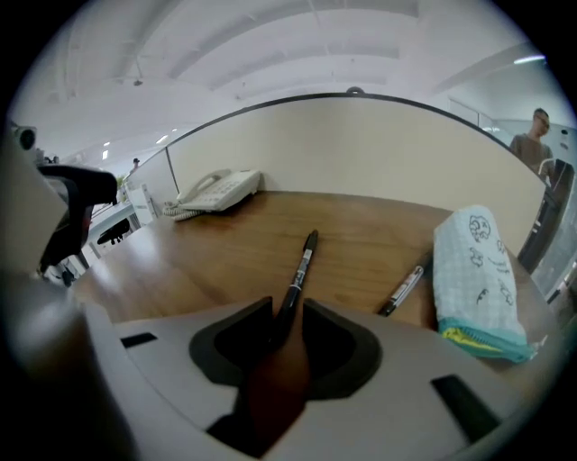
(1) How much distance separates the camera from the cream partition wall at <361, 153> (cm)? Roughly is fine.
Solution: 29 cm.
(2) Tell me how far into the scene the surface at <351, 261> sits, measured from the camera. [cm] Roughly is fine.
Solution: 15 cm.
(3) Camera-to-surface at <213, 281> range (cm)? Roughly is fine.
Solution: 14 cm.
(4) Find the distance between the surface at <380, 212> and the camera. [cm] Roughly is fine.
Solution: 25 cm.
